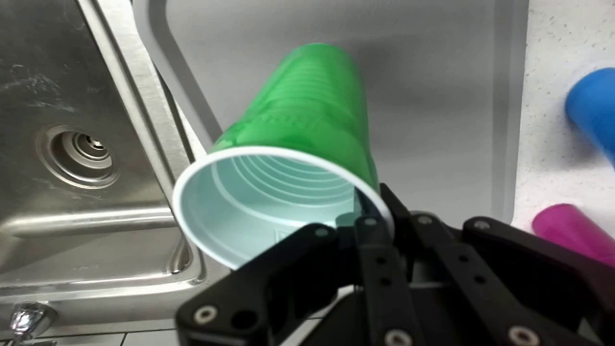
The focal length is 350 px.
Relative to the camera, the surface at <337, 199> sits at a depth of 21 cm.
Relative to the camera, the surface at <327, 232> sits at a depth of 12 cm.
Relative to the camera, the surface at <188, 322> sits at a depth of 8 cm.
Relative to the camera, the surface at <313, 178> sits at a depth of 21 cm.
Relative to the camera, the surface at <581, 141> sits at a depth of 38 cm.
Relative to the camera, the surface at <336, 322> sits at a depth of 9 cm.
